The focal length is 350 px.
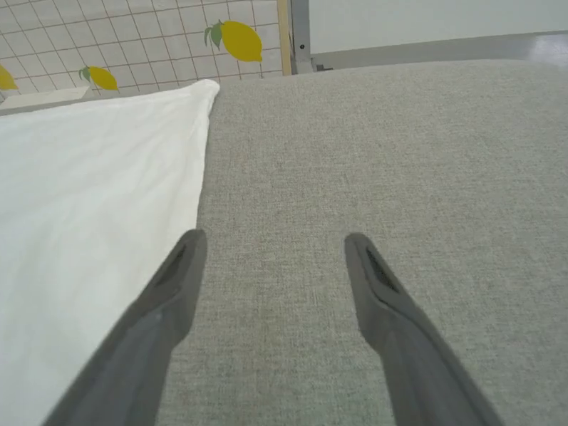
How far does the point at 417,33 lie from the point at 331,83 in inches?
30.79

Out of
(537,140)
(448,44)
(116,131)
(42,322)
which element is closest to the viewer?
(42,322)

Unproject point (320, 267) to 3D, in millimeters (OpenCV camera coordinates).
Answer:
(16, 24, 158)

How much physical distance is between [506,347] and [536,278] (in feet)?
0.128

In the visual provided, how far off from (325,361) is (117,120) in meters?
0.229

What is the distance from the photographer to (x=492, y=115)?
23.8cm

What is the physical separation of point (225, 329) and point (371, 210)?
0.303 feet

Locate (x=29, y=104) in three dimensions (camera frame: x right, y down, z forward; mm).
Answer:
(-601, -257, 778)

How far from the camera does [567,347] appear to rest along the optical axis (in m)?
0.137

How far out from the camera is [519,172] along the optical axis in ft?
0.652

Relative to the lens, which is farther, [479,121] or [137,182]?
[479,121]

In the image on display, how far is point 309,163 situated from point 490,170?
99mm

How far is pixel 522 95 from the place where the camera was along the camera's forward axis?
0.258 meters

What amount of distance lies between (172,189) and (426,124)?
0.166m

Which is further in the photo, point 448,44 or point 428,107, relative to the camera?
point 448,44

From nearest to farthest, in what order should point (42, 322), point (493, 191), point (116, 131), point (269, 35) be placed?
1. point (42, 322)
2. point (493, 191)
3. point (116, 131)
4. point (269, 35)

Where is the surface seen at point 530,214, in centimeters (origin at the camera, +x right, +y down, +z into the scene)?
(12.2, 0.1, 17.9)

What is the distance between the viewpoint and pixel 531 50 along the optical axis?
3.155 ft

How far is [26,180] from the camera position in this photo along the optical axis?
213 mm

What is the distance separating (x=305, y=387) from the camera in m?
0.125

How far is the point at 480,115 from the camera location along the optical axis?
238 mm

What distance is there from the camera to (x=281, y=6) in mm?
694

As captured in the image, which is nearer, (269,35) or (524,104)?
(524,104)
